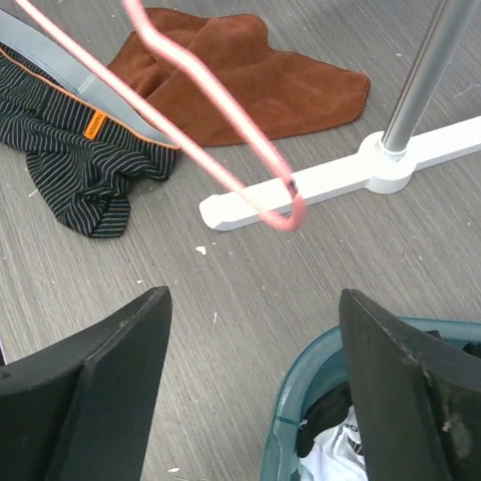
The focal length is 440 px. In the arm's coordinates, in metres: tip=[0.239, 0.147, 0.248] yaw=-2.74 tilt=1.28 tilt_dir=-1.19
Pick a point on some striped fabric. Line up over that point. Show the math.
Striped fabric: at (90, 157)
Spot straight below the gripper: (241, 377)
Error right in the picture ≈ -0.139 m
Error up in the picture ≈ 0.185 m
Picture right, in the arm's axes = (cos(yaw), sin(yaw)) = (cos(-2.74), sin(-2.74)) = (-0.920, -0.391)
Picture up, in the arm's axes = (-sin(yaw), cos(yaw)) = (0.391, -0.920)
Move = error right × picture right + error up × picture up = -0.139 × (-0.920, -0.391) + 0.185 × (0.391, -0.920) = (0.200, -0.116) m
Target = tip + move = (0.239, 0.147) + (0.200, -0.116) = (0.439, 0.031) m
Distance to move = √(0.200² + (-0.116)²) = 0.231 m
Lined up before moving (within 0.02 m)? 0.231 ≥ 0.02, so no
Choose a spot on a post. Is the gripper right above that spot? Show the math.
Post: at (427, 74)
Spot straight below the gripper: (241, 377)
Error right in the picture ≈ 0.129 m
Error up in the picture ≈ 0.194 m
Picture right, in the arm's axes = (cos(yaw), sin(yaw)) = (cos(-2.74), sin(-2.74)) = (-0.920, -0.391)
Picture up, in the arm's axes = (-sin(yaw), cos(yaw)) = (0.391, -0.920)
Move = error right × picture right + error up × picture up = 0.129 × (-0.920, -0.391) + 0.194 × (0.391, -0.920) = (-0.043, -0.229) m
Target = tip + move = (0.239, 0.147) + (-0.043, -0.229) = (0.196, -0.082) m
Distance to move = √((-0.043)² + (-0.229)²) = 0.233 m
Lined up (within 0.02 m)? 0.233 ≥ 0.02, so no
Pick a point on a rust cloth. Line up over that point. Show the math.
Rust cloth: at (300, 95)
Spot straight below the gripper: (241, 377)
Error right in the picture ≈ 0.057 m
Error up in the picture ≈ 0.285 m
Picture right, in the arm's axes = (cos(yaw), sin(yaw)) = (cos(-2.74), sin(-2.74)) = (-0.920, -0.391)
Picture up, in the arm's axes = (-sin(yaw), cos(yaw)) = (0.391, -0.920)
Move = error right × picture right + error up × picture up = 0.057 × (-0.920, -0.391) + 0.285 × (0.391, -0.920) = (0.059, -0.284) m
Target = tip + move = (0.239, 0.147) + (0.059, -0.284) = (0.298, -0.137) m
Distance to move = √(0.059² + (-0.284)²) = 0.290 m
Lined up before moving (within 0.02 m)? 0.290 ≥ 0.02, so no
